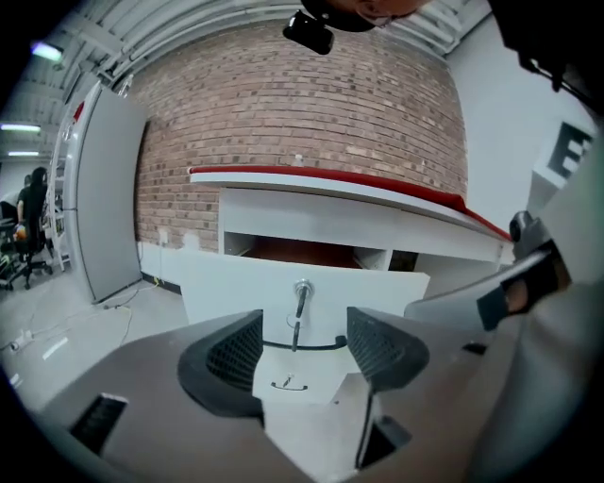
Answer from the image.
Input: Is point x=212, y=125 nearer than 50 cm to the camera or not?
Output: No.
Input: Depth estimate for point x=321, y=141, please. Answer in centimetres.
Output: About 71 cm.
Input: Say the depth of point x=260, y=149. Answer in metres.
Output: About 0.73 m.
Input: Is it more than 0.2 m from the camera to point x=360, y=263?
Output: Yes.
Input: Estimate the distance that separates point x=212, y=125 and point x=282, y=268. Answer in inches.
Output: About 44 in.
